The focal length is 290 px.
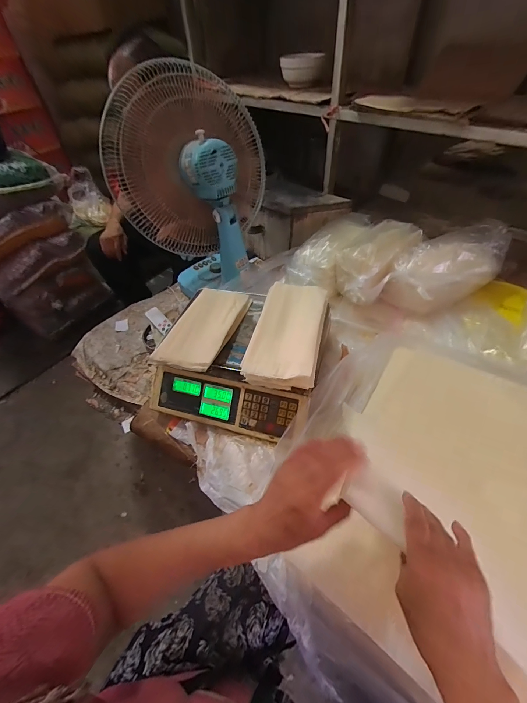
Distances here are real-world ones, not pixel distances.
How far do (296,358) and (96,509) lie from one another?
0.98m

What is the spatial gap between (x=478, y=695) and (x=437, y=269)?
0.73m

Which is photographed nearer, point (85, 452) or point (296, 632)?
point (296, 632)

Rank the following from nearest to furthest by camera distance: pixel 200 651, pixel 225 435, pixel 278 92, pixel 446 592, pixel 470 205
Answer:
pixel 446 592, pixel 200 651, pixel 225 435, pixel 278 92, pixel 470 205

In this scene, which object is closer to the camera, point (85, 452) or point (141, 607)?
point (141, 607)

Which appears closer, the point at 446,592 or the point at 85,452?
the point at 446,592

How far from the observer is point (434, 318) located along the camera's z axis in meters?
0.74

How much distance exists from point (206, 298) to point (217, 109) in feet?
1.54

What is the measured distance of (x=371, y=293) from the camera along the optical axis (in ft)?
2.40

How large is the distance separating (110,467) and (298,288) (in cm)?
94.2

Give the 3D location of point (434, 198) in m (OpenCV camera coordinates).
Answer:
(0.704, -0.627, 1.192)

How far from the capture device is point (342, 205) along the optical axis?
95.0 centimetres

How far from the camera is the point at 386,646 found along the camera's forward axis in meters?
0.34

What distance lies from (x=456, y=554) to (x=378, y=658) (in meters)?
0.19

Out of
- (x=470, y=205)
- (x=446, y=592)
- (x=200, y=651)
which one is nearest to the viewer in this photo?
(x=446, y=592)

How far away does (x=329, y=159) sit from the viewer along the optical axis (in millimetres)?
986

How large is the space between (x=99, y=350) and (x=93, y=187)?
1.36m

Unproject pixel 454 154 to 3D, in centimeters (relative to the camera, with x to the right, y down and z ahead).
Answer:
(70.7, -73.0, 107.1)

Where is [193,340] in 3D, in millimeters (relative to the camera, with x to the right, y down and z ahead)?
(-147, -23, 606)

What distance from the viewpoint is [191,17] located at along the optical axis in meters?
1.10

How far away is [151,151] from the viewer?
0.70 metres

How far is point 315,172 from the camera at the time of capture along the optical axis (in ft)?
4.09

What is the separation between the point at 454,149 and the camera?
105.5cm
